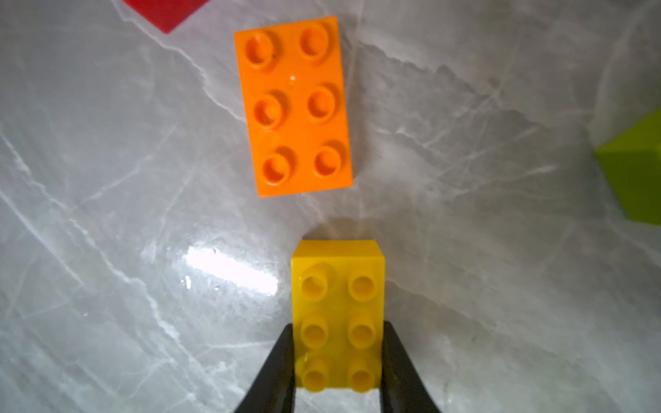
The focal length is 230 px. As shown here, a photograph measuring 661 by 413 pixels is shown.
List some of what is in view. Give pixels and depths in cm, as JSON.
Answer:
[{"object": "yellow brick", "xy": [338, 285], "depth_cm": 8.0}, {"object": "orange brick", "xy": [293, 107], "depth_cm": 7.3}]

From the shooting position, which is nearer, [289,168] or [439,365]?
[289,168]

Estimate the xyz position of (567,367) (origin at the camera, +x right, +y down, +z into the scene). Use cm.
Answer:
(10.7, 6.8, 10.4)

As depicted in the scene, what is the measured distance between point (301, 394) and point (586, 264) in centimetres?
13.6

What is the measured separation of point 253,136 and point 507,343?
0.133 metres

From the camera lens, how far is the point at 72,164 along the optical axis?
9.7cm

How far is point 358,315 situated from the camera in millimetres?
80

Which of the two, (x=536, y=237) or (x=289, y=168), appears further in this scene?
(x=536, y=237)

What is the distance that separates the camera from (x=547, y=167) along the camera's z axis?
9.2cm

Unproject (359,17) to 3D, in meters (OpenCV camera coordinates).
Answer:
(0.012, -0.065, 0.086)

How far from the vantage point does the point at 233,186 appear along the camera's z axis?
3.80 inches

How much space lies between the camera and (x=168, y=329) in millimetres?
107

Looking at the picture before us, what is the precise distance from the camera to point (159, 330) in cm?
10.7

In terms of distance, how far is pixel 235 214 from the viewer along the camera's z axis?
98 mm

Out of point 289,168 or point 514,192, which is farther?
point 514,192

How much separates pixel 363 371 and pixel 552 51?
5.08 inches

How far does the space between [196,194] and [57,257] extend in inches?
2.79

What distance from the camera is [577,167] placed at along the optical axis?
0.300ft
